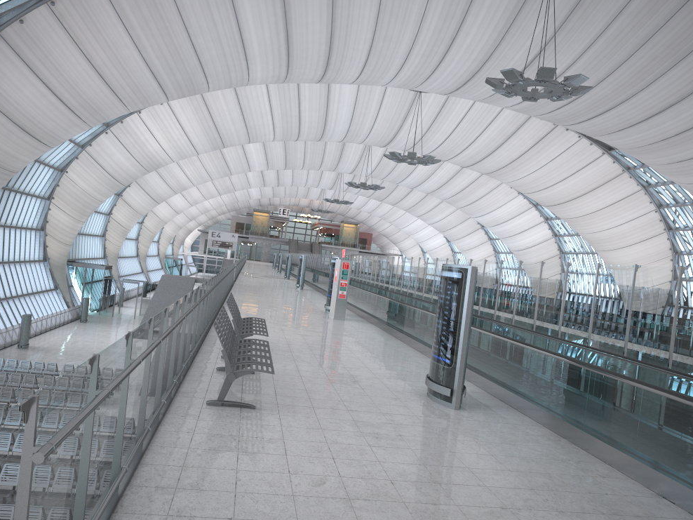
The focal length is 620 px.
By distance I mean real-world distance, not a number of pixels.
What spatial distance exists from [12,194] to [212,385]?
3572 centimetres

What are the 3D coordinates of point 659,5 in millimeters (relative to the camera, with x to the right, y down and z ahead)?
(13156, -10694, 26083)

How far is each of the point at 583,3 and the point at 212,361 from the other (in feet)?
79.6

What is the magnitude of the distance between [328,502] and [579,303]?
7.18m

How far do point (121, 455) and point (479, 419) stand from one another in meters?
4.69

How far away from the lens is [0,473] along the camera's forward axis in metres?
15.3

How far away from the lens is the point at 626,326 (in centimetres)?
893

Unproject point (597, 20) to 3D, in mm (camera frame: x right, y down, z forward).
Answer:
(10971, -10434, 27105)

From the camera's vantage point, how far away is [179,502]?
4155 mm

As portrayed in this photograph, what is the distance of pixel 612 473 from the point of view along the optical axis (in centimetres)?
604

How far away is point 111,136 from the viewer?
4297 cm

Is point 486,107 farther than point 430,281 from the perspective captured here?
Yes

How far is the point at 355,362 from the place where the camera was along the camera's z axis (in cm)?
1100

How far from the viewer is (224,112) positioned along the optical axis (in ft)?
146

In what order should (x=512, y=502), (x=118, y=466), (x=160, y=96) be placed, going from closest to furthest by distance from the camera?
(x=118, y=466) → (x=512, y=502) → (x=160, y=96)

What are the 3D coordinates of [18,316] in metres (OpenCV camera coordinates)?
(-19.94, 3.41, 37.95)

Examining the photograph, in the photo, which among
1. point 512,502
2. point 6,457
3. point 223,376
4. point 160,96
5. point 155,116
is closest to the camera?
point 512,502

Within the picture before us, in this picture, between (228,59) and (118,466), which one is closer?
(118,466)

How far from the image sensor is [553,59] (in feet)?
96.9

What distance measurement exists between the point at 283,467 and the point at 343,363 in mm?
5689

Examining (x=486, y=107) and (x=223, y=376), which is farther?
(x=486, y=107)

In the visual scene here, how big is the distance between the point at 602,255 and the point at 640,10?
3255 centimetres

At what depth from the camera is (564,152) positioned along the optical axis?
47237mm
